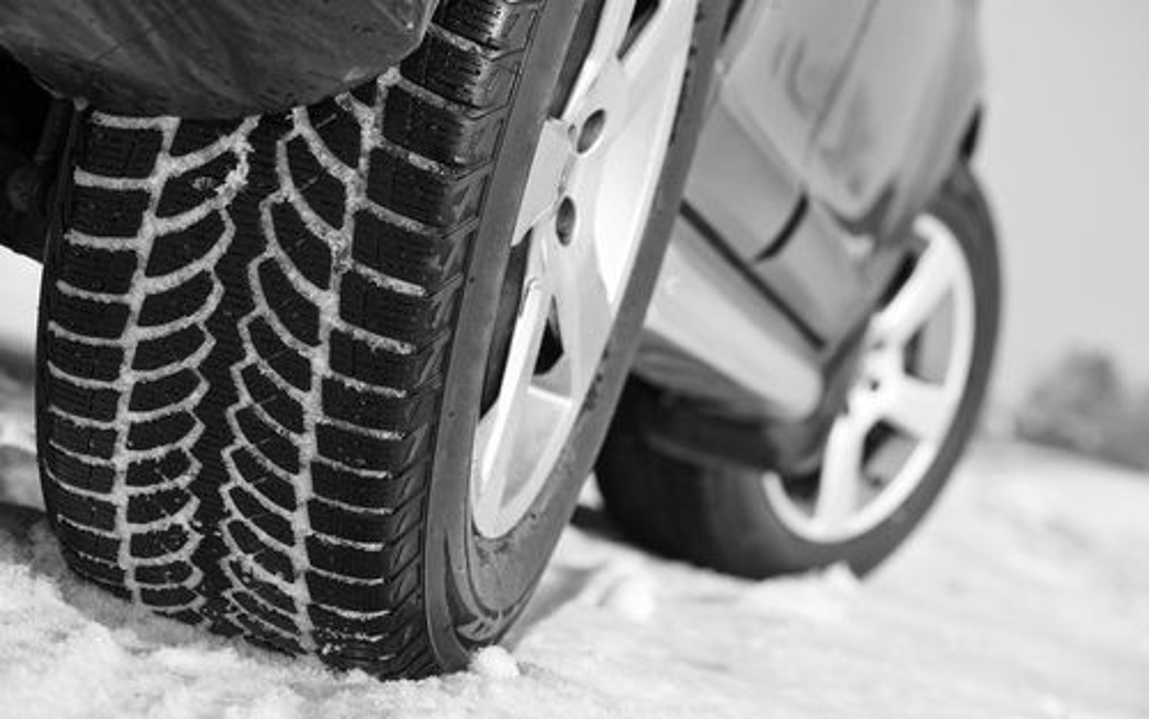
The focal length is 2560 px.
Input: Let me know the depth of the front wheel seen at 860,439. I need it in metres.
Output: Its depth is about 3.45 m.
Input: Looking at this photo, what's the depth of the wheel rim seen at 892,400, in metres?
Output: Approximately 3.49 m.
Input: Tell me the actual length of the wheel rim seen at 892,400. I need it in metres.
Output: Roughly 0.45 m at its longest.
